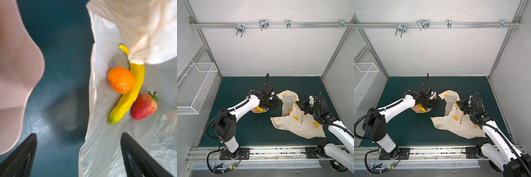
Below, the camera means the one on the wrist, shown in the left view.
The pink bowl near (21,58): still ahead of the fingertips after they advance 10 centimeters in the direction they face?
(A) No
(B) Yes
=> A
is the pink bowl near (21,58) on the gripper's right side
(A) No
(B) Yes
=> A
